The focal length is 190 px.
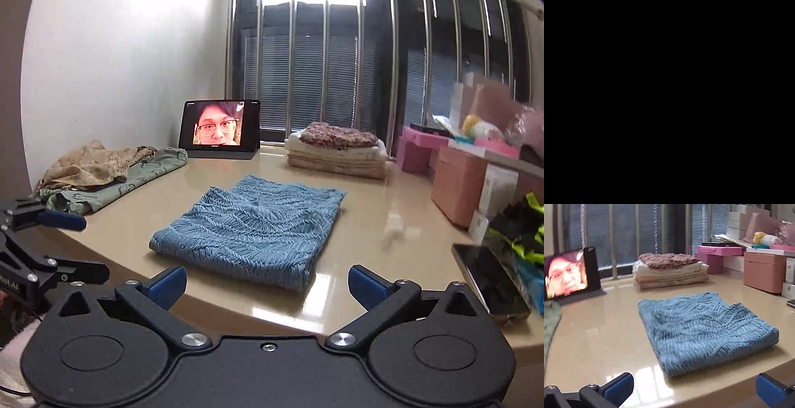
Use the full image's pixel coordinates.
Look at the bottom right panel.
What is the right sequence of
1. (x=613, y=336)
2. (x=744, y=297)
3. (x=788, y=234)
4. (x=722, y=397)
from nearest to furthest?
(x=722, y=397), (x=613, y=336), (x=744, y=297), (x=788, y=234)

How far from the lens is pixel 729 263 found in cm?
84.1

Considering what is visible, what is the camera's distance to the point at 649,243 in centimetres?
95.0

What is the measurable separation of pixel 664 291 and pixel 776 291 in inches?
14.52

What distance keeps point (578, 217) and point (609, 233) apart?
0.657ft

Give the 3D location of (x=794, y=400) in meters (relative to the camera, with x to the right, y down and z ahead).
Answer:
(0.055, 0.041, 0.063)

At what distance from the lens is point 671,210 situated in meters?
0.938

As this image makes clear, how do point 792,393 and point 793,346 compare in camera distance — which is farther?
point 793,346

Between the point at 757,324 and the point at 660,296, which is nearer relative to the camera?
the point at 757,324

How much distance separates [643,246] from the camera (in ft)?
3.089

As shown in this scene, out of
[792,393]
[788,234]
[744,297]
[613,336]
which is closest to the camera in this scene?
[792,393]

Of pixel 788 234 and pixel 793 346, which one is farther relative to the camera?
pixel 788 234

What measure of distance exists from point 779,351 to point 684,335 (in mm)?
156

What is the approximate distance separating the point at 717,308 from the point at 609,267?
27.48 inches

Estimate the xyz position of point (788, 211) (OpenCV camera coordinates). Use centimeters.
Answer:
(77.4, -67.3, 98.6)

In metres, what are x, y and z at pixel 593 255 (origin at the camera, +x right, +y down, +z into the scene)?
(-0.322, -0.215, 0.737)

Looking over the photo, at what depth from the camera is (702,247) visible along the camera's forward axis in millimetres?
922

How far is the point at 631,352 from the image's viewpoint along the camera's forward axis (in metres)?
0.294

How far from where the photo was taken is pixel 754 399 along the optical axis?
22.0 centimetres

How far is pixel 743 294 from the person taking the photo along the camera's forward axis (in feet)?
1.835

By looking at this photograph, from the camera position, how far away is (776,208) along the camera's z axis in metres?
1.044

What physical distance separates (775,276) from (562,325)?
62.8cm

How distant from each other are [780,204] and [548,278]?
4.704 ft
